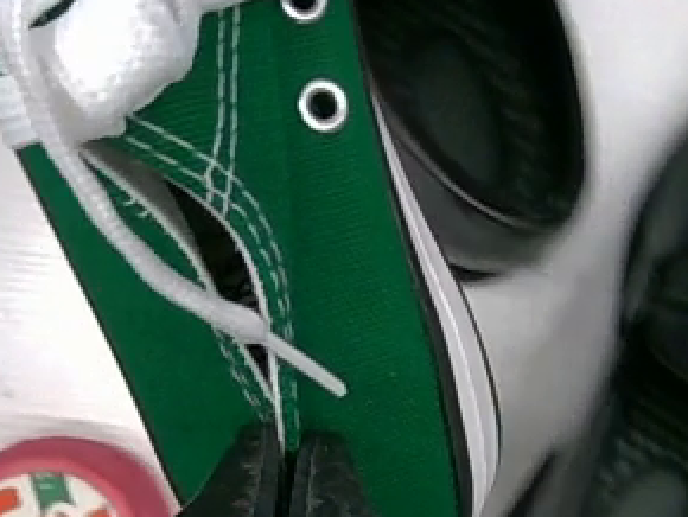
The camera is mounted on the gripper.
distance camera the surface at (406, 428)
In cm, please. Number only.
14.1

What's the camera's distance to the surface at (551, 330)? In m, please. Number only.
0.386

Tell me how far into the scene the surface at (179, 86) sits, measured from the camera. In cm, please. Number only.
12.1

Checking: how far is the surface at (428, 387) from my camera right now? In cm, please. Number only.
14.1

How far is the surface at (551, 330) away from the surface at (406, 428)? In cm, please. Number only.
25.6

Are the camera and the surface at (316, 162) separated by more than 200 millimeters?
nope

